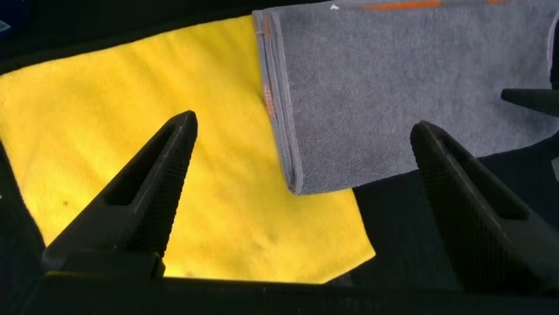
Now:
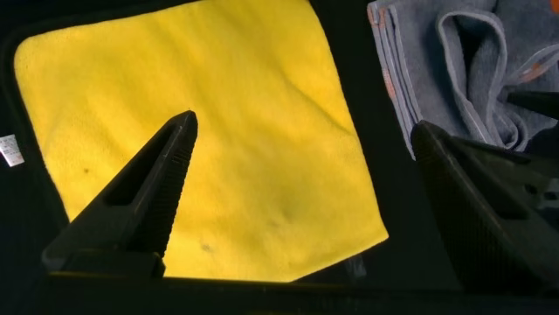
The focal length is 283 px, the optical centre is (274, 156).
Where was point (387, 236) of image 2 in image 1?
[374, 254]
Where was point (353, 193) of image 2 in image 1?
[337, 212]
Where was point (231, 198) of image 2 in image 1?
[214, 223]
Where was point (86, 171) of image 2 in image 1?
[65, 203]
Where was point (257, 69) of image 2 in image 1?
[235, 94]
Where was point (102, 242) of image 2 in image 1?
on the gripper
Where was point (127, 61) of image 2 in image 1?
[104, 92]
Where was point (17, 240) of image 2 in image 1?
out of view
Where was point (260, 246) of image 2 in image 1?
[245, 270]
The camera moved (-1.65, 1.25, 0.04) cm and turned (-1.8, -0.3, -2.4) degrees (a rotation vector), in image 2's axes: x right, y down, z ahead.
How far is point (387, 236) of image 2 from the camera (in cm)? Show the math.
Same point in image 1: (374, 254)
Lens distortion: small
Corrected for the turn = (374, 254) rotated by (1.8, 0.3, 2.4) degrees = (371, 248)
Shift in x = 371 - 387 = -16 px
Pixels from centre = 371 - 274 = 97 px
Depth = (focal length · move right - pixels from centre · move ahead) / shift = (283 · (-1.65) - 97 · 0.04) / (-16) = (-466.95 - 3.88) / (-16) = -470.83 / (-16) = 29.4 cm
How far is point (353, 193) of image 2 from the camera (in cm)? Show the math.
Same point in image 1: (337, 212)
Lens distortion: small
Corrected for the turn = (337, 212) rotated by (1.8, 0.3, 2.4) degrees = (336, 205)
Shift in x = 336 - 353 = -17 px
Pixels from centre = 336 - 274 = 62 px
Depth = (focal length · move right - pixels from centre · move ahead) / shift = (283 · (-1.65) - 62 · 0.04) / (-17) = (-466.95 - 2.48) / (-17) = -469.43 / (-17) = 27.6 cm
